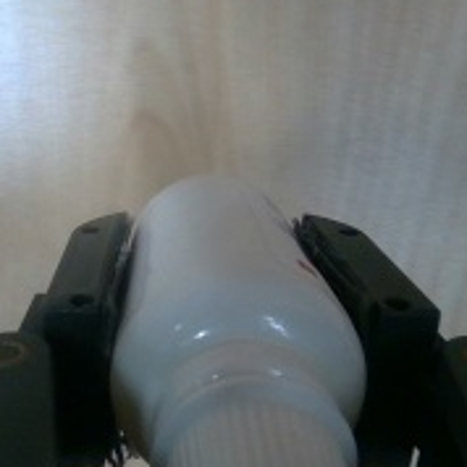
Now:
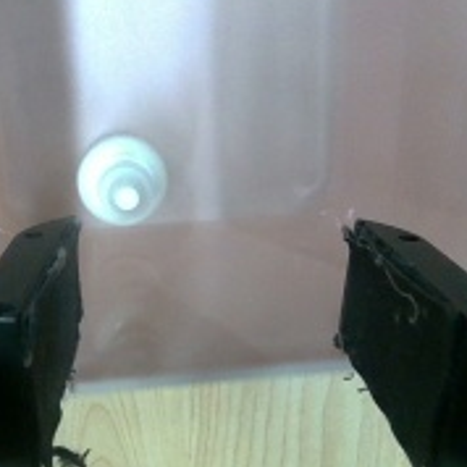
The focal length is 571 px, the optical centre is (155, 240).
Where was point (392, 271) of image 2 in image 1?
on the gripper
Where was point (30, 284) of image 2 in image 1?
on the gripper
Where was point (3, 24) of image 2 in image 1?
out of view
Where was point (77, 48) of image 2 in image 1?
out of view
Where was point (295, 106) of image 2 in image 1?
out of view
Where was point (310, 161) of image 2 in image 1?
out of view
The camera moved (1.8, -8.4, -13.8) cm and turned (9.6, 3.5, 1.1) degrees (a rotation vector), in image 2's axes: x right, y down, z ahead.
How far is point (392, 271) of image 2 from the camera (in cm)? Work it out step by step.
Same point in image 1: it moves with the camera, so can't triangulate
Depth by eye ≈ 8.8 cm
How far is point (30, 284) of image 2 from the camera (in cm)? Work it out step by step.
Same point in image 1: it moves with the camera, so can't triangulate
Depth by eye ≈ 8.1 cm
